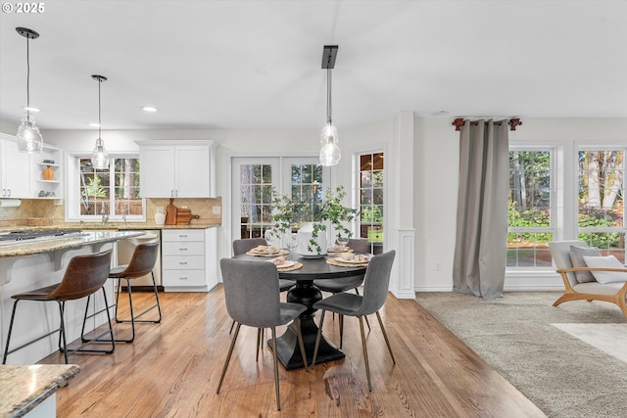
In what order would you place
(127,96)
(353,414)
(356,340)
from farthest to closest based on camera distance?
1. (127,96)
2. (356,340)
3. (353,414)

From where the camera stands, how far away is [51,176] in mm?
4949

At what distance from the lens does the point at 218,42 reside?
98.5 inches

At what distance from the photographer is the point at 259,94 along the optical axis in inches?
143

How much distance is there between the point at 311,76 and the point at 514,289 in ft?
13.3

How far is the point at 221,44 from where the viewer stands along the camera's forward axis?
253 centimetres

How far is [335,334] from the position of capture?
3092mm

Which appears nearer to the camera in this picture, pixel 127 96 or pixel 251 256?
pixel 251 256

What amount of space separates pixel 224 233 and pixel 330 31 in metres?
3.62

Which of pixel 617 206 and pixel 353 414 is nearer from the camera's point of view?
pixel 353 414

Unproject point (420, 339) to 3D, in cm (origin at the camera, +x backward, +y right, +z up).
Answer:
(-301, 98, -119)

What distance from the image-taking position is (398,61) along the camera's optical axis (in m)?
2.84

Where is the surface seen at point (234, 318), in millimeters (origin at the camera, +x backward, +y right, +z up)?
(-2162, -517, -720)

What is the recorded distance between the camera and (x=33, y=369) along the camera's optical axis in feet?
2.23

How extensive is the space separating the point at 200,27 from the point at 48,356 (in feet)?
9.22

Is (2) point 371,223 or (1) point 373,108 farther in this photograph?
(2) point 371,223

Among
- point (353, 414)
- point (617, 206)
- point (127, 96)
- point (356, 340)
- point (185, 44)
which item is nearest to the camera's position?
point (353, 414)

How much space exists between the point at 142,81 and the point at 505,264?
4.84 meters

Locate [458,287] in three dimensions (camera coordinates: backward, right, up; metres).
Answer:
(-4.57, 2.02, -1.09)

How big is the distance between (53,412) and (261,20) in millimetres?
2278

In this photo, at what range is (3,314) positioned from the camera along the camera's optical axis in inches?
89.1

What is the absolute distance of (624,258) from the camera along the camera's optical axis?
15.5 ft

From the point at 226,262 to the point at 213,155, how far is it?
130 inches
